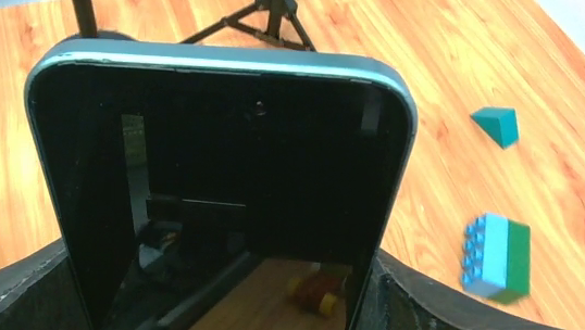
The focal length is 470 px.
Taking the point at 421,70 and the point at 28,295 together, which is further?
the point at 421,70

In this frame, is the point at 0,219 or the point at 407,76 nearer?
the point at 0,219

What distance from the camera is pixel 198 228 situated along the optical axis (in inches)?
4.08

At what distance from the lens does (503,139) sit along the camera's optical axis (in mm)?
499

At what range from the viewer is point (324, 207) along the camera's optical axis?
0.323 ft

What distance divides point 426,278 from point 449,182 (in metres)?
0.39

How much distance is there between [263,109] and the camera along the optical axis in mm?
84

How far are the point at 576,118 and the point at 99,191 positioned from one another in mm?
570

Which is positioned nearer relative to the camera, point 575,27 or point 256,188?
point 256,188

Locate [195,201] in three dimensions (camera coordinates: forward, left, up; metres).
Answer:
(0.099, 0.021, -0.008)

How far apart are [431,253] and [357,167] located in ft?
1.17

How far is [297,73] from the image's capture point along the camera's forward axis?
81 mm

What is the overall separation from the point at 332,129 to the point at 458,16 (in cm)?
58.0

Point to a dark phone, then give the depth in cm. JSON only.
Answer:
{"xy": [219, 238], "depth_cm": 10.5}

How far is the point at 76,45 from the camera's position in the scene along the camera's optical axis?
81 mm

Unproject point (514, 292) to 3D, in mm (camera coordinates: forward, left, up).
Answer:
(383, -173, -101)

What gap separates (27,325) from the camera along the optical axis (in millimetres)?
88

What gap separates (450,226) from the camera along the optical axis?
441 mm
